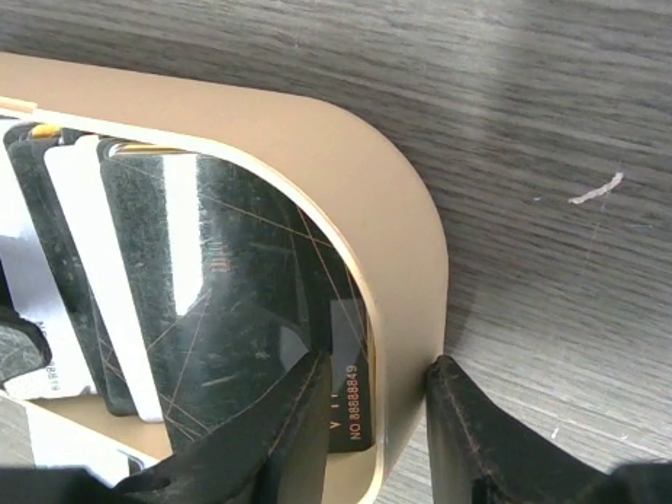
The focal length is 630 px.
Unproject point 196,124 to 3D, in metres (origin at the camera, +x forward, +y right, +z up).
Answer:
(0.123, -0.026, 0.024)

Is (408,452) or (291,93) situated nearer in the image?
(291,93)

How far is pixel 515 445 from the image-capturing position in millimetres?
85

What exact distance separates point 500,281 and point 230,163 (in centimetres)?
6.7

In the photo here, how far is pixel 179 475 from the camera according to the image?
0.08 m

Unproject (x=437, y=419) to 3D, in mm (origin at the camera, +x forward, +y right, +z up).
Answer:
(108, 18, -29)

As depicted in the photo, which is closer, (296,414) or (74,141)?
(296,414)

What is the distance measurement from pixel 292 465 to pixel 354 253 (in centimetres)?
3.9

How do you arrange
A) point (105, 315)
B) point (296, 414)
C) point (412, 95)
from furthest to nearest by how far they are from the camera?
1. point (105, 315)
2. point (412, 95)
3. point (296, 414)

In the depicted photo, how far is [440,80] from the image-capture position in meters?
0.13

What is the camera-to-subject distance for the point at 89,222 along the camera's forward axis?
0.505 ft

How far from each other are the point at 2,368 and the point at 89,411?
1.26 inches

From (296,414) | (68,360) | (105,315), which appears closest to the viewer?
(296,414)

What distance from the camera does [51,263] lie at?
0.17 metres

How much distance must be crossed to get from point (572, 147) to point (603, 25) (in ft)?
0.08

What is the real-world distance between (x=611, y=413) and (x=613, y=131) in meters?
0.07

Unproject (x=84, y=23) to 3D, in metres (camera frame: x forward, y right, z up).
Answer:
(0.178, -0.067, 0.061)

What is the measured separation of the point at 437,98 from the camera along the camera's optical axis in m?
0.13

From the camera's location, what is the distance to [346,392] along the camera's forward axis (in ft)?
0.51

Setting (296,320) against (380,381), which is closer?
(380,381)

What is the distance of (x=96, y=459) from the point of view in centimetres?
28.7

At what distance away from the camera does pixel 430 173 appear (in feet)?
0.47

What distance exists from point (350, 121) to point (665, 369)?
0.09 metres
